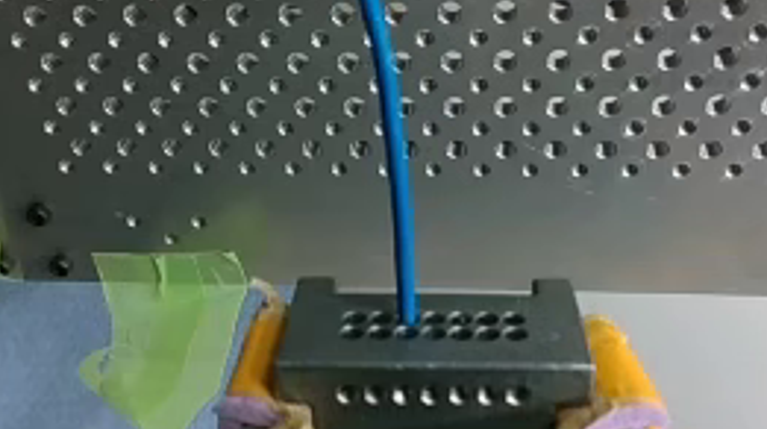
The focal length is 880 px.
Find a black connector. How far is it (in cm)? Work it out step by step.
Pixel: (503, 348)
Edge pixels: (277, 354), (589, 358)
Apparent span = √((589 − 277)² + (358 − 354)²) = 312 px
True span ≈ 4.0 cm
Depth = focal length × true span ÷ apparent span = 880 × 4.0 ÷ 312 = 11.3 cm
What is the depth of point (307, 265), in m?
0.410
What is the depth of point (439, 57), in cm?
33.7
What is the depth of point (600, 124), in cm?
34.8
